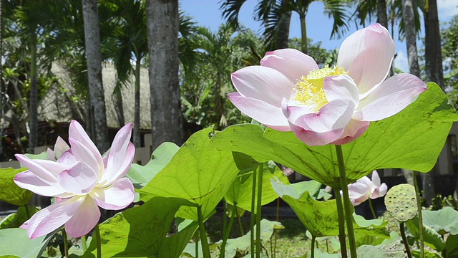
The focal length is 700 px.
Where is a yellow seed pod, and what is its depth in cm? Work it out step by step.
Pixel: (401, 202)
Edge pixels: (398, 185), (405, 221)
Span in the image = √((405 - 398)² + (221 - 185)²) = 37 px
Real span ≈ 8.2 cm
Depth = focal length · real span / span in the image = 700 · 8.2 / 37 = 155.1 cm
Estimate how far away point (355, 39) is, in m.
1.31
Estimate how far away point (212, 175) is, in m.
1.57
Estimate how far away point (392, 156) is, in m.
1.41
